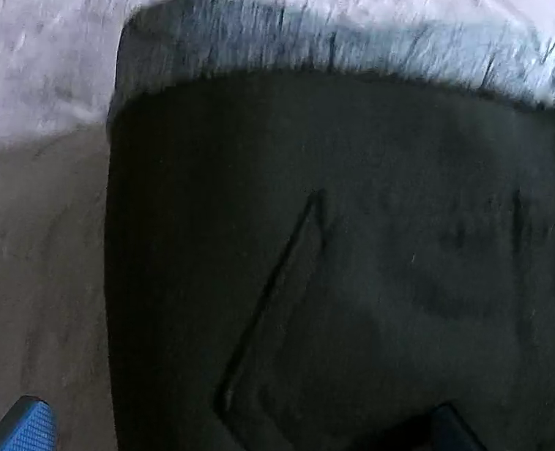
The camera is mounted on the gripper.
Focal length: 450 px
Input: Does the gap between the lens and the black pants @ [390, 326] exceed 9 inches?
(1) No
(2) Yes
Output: (1)
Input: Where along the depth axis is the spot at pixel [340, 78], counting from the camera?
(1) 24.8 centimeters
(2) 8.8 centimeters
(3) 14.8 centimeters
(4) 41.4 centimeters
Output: (3)
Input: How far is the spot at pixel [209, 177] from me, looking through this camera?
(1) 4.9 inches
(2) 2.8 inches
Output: (1)
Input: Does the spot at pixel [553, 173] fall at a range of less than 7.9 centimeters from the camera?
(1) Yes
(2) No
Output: (2)
